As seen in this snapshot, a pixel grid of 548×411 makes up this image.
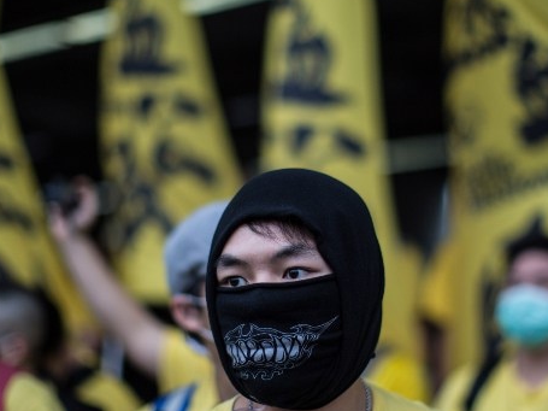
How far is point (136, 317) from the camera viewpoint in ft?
13.8

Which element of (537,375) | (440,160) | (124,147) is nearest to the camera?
(537,375)

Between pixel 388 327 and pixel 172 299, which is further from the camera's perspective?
pixel 388 327

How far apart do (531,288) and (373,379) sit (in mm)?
827

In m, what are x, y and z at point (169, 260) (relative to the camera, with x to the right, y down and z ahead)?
(-0.32, 0.17, 3.19)

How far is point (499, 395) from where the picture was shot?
14.2 ft

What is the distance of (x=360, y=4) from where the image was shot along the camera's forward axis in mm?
5251

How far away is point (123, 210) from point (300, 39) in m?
1.53

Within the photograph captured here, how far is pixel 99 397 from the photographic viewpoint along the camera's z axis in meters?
5.47

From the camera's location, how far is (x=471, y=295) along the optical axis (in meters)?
5.23

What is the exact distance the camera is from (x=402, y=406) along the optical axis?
7.37 ft

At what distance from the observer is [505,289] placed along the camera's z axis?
184 inches

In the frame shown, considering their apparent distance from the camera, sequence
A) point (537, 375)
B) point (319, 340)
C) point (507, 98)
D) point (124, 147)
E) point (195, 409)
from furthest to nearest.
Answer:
point (124, 147) → point (507, 98) → point (537, 375) → point (195, 409) → point (319, 340)

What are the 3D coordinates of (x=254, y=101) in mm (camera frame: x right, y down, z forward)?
(-254, -1371, 13679)

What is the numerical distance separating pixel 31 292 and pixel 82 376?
0.82m

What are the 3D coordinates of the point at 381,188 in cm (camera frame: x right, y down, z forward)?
(52, -8, 503)

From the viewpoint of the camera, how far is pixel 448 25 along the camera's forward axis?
5.84m

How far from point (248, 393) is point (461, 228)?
3732 millimetres

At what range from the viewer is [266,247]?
6.77 ft

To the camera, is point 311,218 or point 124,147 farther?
point 124,147

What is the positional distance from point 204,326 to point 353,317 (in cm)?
105

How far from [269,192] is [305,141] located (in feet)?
9.88

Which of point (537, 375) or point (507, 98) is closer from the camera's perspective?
point (537, 375)
